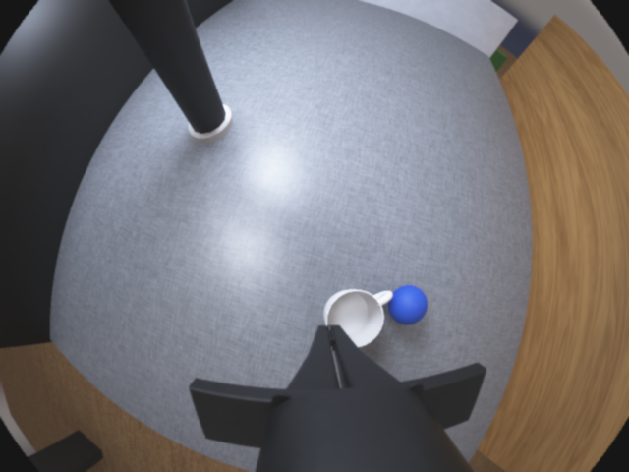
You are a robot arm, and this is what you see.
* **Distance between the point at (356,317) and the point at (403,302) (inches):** 3.0 in
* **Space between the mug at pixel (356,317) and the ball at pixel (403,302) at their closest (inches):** 0.2 in
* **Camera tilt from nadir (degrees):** 12 deg
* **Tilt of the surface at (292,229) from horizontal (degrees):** 0 deg
